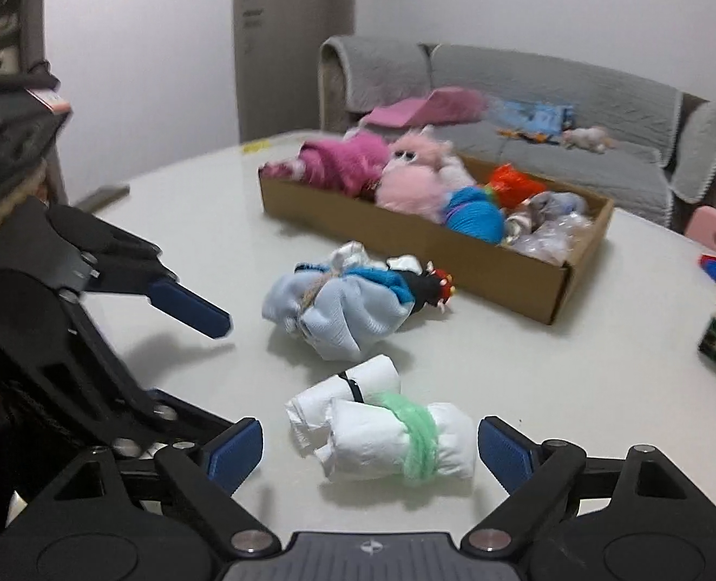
1. I want the one farther from the camera, the spot at pixel (302, 223) or the spot at pixel (444, 341).
the spot at pixel (302, 223)
2. Give me the direct distance from the spot at pixel (316, 15) to the spot at pixel (122, 396). In centimeters, please.
226.5 cm
3. Depth order question: does the spot at pixel (316, 15) come after the spot at pixel (422, 461) going away from the camera? True or false?
true
4. What depth does the camera see the spot at pixel (122, 396) at? In centimeters, please.
12.3 cm
5. Compute the depth of the spot at pixel (510, 480) in camera coordinates. In centimeters, please.
9.7 cm
6. How far would I have to move to get from the spot at pixel (302, 223) to the spot at pixel (444, 341) in a straight line? In centimeters, please.
20.5 cm
7. Depth of the spot at pixel (530, 41) from the viewer? In centimeters, please.
142.9 cm
